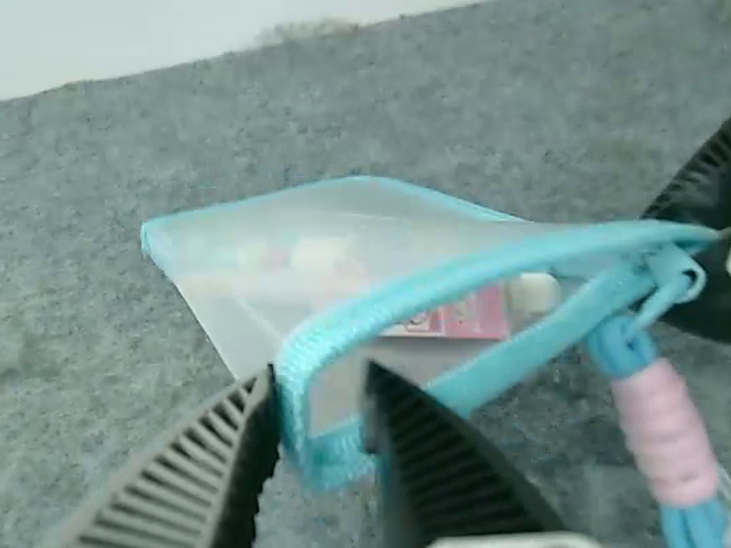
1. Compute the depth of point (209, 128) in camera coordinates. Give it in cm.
The camera sees point (209, 128) at a depth of 40.5cm.
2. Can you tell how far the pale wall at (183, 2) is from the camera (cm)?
The range from the camera to the pale wall at (183, 2) is 43.6cm.
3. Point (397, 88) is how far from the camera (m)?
Point (397, 88) is at a depth of 0.416m.
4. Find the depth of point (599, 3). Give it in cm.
The estimated depth of point (599, 3) from the camera is 45.8cm.
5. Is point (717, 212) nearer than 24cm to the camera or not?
Yes
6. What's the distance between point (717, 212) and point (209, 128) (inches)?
Between point (717, 212) and point (209, 128), the distance is 12.3in.
